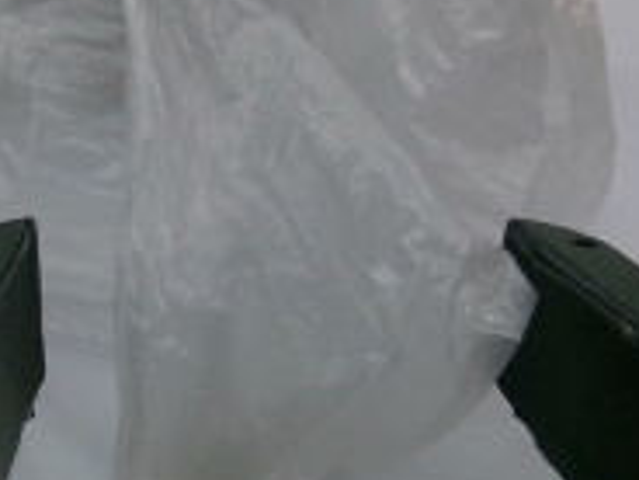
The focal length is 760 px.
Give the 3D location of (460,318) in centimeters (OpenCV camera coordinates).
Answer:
(1.6, 0.9, 9.0)

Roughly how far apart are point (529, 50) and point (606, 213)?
15.1 cm

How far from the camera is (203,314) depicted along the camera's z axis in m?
0.084

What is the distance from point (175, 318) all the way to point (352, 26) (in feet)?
0.234

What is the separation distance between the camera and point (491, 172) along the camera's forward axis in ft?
0.432

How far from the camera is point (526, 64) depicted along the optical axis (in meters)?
0.131

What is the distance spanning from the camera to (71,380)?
0.651ft

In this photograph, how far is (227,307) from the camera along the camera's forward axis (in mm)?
85

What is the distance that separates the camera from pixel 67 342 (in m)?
0.207

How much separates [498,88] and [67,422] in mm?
132

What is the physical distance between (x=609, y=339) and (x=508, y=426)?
12.7cm

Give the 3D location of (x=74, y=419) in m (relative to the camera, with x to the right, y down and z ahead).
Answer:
(-0.064, 0.047, 0.190)

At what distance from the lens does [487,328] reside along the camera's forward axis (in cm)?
9.1

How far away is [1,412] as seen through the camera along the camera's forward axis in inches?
3.09

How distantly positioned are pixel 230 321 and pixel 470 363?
28 millimetres

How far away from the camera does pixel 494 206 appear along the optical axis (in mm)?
129

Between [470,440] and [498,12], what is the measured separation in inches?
4.41

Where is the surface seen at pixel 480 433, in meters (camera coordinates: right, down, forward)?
(0.039, 0.048, 0.199)
